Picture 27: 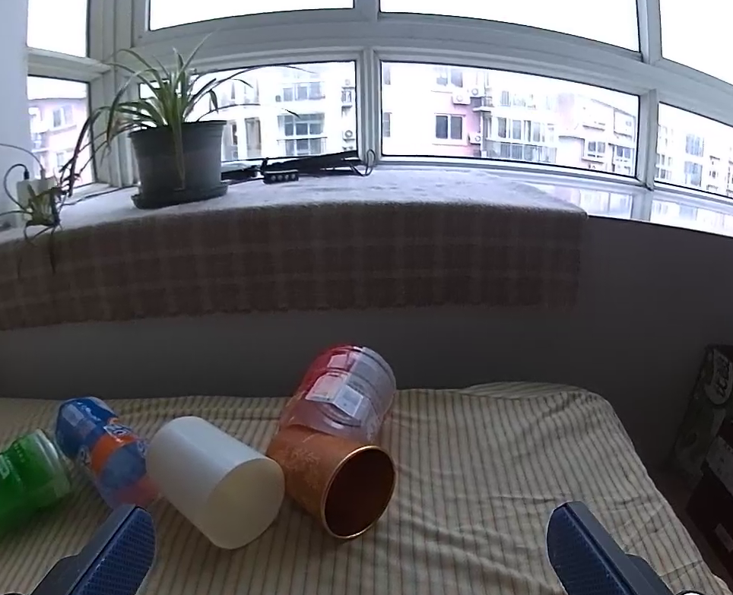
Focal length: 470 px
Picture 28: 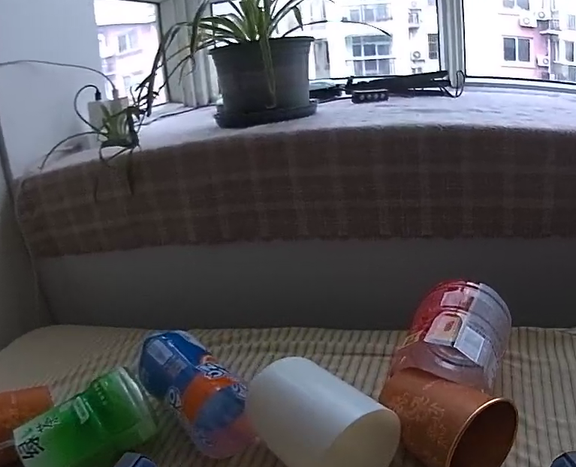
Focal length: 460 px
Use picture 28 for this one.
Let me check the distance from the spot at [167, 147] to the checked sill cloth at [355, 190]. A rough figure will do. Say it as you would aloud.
twenty-four centimetres

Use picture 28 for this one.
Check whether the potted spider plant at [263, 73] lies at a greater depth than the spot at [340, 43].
no

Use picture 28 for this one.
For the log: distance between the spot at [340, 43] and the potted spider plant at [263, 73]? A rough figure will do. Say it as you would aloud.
seventy-two centimetres

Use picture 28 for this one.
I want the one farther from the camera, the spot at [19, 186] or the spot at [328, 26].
the spot at [328, 26]

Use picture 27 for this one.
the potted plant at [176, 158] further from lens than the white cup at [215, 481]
yes

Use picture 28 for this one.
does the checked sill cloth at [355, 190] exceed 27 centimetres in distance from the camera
yes

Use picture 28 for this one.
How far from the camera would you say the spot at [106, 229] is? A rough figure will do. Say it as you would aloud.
sixty-two centimetres

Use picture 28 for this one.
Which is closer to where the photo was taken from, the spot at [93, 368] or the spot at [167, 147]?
the spot at [93, 368]

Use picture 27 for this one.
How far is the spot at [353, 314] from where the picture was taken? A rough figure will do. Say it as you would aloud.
fifty-eight centimetres

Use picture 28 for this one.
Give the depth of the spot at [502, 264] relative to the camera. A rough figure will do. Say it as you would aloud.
fifty-one centimetres

